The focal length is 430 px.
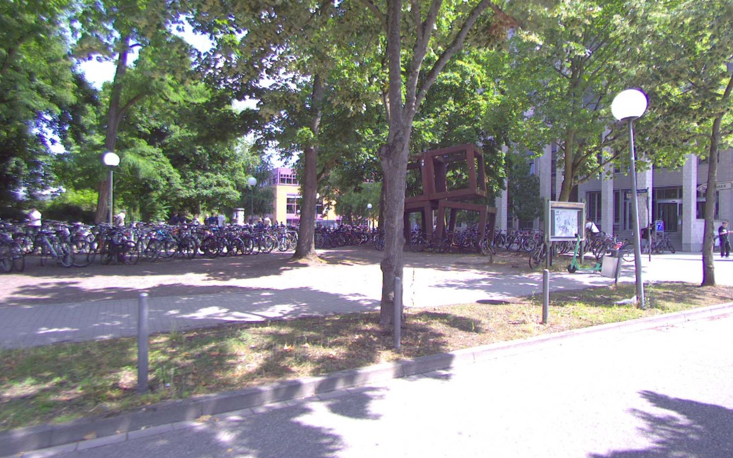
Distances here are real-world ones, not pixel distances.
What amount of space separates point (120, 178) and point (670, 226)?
40.9 metres

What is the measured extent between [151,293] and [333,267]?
16.0 ft

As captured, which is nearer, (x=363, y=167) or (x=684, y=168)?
(x=363, y=167)

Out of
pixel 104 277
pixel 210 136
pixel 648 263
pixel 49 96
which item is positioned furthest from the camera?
pixel 49 96

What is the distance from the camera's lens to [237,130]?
43.1 feet

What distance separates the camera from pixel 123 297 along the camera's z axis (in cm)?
724

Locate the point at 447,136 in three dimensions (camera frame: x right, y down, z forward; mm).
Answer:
(4031, -4411, 21040)

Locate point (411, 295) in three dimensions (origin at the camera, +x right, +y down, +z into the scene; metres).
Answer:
(0.86, 1.21, 8.10)

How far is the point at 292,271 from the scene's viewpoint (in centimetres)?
1080

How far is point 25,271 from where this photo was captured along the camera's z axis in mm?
9453

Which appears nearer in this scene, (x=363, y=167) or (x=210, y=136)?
(x=210, y=136)

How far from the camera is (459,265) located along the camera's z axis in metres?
13.2

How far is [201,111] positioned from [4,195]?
78.5 ft

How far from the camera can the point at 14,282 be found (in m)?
8.15

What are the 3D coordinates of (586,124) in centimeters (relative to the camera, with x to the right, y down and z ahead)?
(718, -329, 1389)

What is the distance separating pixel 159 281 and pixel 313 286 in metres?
3.27

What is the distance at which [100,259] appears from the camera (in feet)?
40.1

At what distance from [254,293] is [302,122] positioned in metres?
5.09

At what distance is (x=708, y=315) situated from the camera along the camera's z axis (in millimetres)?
7449

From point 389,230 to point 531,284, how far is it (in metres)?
5.43

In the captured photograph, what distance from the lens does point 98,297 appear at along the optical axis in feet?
23.3

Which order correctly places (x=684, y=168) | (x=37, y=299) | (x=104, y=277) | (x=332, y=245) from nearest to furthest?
(x=37, y=299), (x=104, y=277), (x=332, y=245), (x=684, y=168)

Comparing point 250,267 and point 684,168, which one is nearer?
point 250,267
